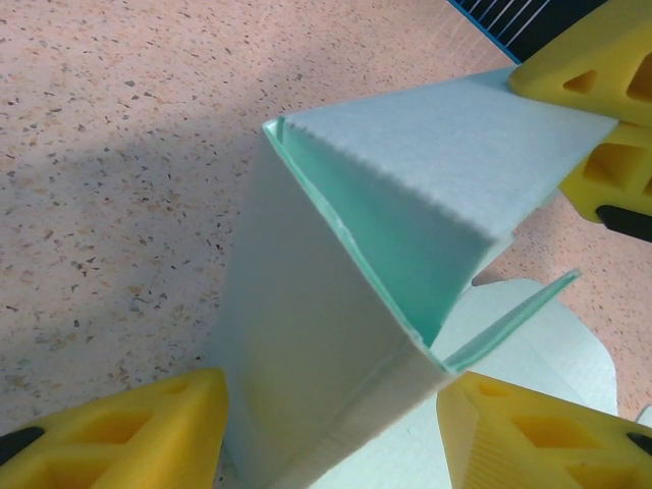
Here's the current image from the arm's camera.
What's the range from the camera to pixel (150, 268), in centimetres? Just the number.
14.3
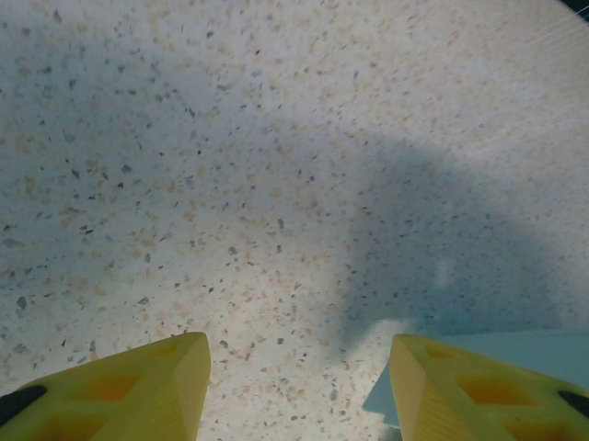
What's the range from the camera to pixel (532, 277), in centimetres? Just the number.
27.4
